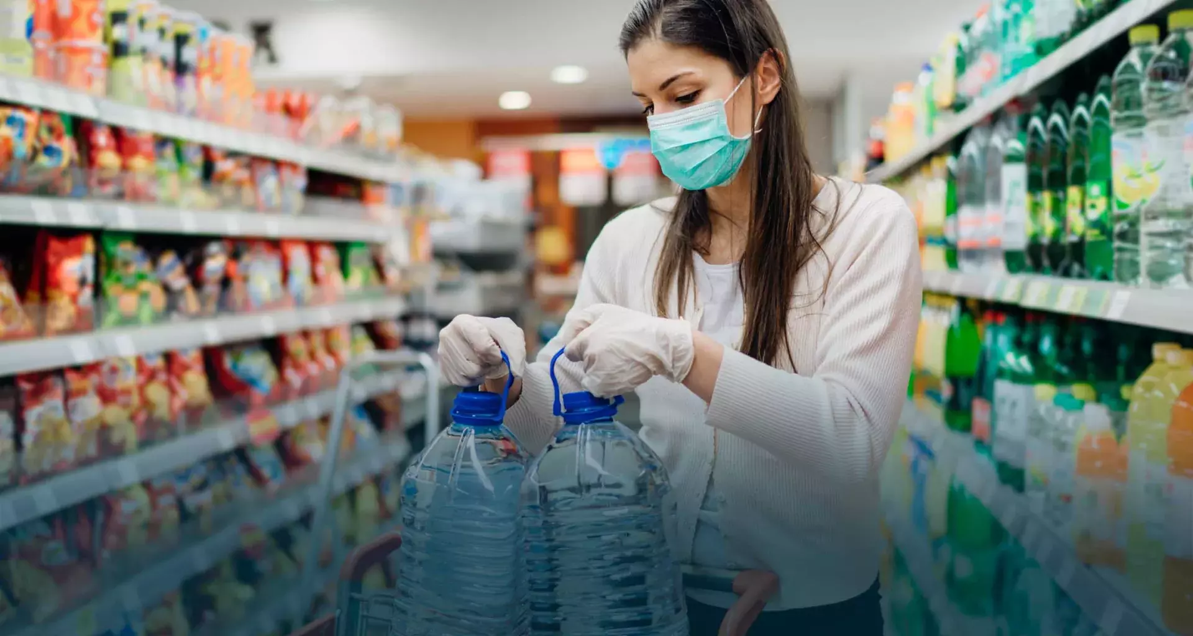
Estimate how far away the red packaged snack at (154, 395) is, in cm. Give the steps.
Opposite edges: (152, 354), (161, 437)
Physical size ≈ 26.9 cm
Size in pixels = √((161 − 152)² + (437 − 354)²) = 83 px
Focal length ≈ 970 px
Distance = focal length × physical size ÷ size in pixels = 970 × 26.9 ÷ 83 = 314.4 cm
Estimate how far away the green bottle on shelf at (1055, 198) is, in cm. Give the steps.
Opposite edges: (1059, 99), (1053, 274)
Physical size ≈ 37.3 cm
Size in pixels = √((1059 − 1053)² + (274 − 99)²) = 175 px
Distance = focal length × physical size ÷ size in pixels = 970 × 37.3 ÷ 175 = 206.7 cm
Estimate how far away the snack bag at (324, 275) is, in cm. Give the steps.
Opposite edges: (323, 242), (329, 302)
Physical size ≈ 26.7 cm
Size in pixels = √((329 − 323)² + (302 − 242)²) = 60 px
Distance = focal length × physical size ÷ size in pixels = 970 × 26.7 ÷ 60 = 431.6 cm
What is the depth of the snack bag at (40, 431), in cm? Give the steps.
Opposite edges: (41, 372), (48, 473)
Physical size ≈ 26.8 cm
Size in pixels = √((48 − 41)² + (473 − 372)²) = 101 px
Distance = focal length × physical size ÷ size in pixels = 970 × 26.8 ÷ 101 = 257.4 cm
